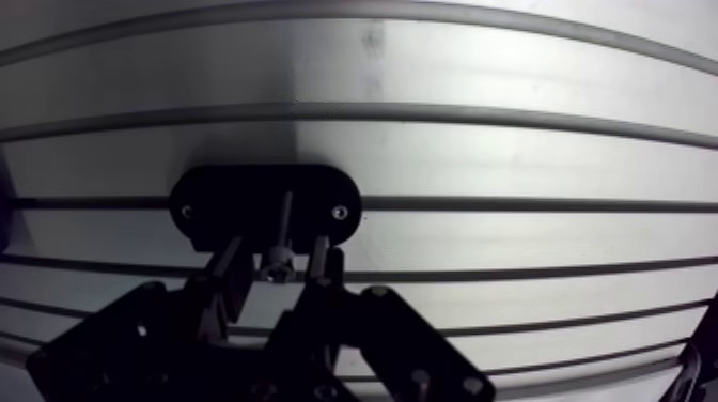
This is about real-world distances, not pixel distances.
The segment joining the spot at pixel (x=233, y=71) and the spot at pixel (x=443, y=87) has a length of 4.0 in.
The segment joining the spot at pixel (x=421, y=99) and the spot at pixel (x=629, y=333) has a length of 10.7 in.
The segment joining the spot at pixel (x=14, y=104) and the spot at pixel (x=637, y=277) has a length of 17.4 in.
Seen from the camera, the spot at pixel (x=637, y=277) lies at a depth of 9.8 in.
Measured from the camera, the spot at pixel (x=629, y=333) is 11.0 in away.
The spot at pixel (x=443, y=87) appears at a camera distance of 7.3 in.
